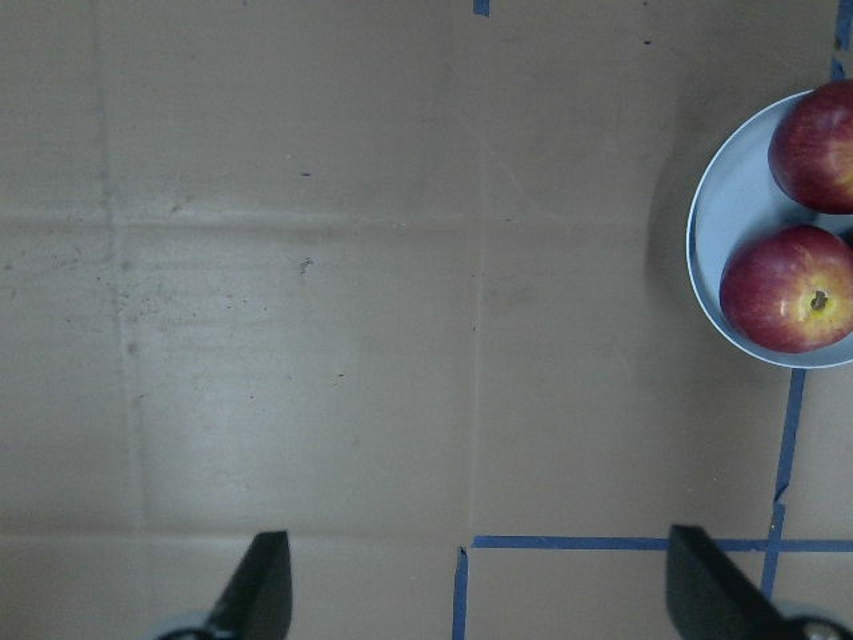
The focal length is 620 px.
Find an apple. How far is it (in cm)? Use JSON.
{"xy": [787, 286], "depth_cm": 36.2}
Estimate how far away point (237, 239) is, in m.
0.422
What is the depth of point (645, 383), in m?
0.444
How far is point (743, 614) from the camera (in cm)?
11.0
